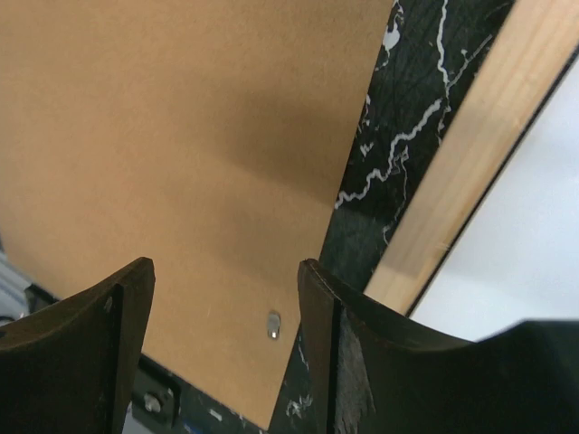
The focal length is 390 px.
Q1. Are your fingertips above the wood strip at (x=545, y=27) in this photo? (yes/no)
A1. no

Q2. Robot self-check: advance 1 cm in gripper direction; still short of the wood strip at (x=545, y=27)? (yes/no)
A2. yes

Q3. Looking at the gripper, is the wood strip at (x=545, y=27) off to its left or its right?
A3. right

